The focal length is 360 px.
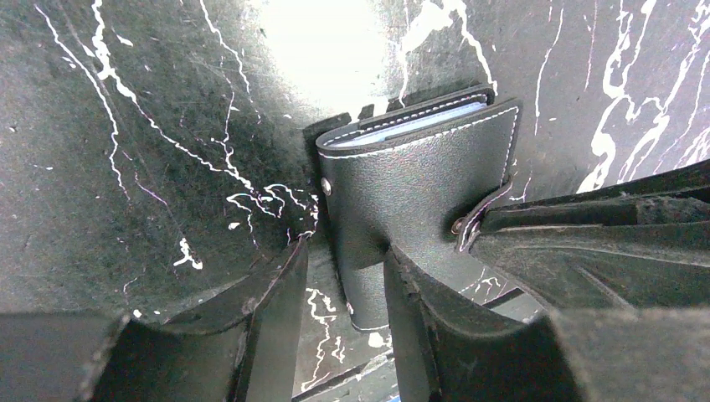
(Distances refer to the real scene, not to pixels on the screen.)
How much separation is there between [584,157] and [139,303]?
227mm

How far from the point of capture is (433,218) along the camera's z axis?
15.1cm

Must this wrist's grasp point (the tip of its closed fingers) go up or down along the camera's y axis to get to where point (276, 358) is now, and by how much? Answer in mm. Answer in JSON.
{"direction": "down", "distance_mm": 20}

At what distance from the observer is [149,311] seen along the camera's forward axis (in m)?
0.136

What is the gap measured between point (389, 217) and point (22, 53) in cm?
11.6

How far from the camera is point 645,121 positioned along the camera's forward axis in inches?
8.01

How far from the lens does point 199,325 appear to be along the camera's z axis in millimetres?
66

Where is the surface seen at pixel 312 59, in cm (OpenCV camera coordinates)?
(-1.1, -4.4, 10.9)

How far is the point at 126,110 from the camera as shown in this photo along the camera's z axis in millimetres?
96

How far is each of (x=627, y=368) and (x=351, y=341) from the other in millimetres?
189

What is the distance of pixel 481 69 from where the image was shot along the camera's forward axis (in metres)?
0.136

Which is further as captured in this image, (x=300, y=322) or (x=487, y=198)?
(x=487, y=198)

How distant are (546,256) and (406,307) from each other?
6.9 centimetres

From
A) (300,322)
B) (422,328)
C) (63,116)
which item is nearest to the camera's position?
(422,328)

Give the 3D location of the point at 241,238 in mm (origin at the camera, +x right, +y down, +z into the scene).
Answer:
(-40, 13, 135)

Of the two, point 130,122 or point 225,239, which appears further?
point 225,239

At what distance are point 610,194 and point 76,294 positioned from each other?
0.187m

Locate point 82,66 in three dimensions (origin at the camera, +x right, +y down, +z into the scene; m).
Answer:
(-0.065, -0.033, 0.087)

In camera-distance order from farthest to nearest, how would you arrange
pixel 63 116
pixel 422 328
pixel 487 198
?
pixel 487 198
pixel 63 116
pixel 422 328

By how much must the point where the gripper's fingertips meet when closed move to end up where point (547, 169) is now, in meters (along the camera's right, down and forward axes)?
(0.108, -0.036, 0.041)

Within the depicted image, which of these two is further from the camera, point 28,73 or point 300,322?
point 300,322

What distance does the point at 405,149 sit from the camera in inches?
4.94

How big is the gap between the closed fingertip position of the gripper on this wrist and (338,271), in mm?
20

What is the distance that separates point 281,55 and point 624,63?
163 mm

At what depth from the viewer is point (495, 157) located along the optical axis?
14.4cm

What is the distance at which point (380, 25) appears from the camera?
0.111 m

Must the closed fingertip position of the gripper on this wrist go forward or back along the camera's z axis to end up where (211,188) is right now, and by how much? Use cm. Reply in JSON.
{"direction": "back", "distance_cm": 3.1}
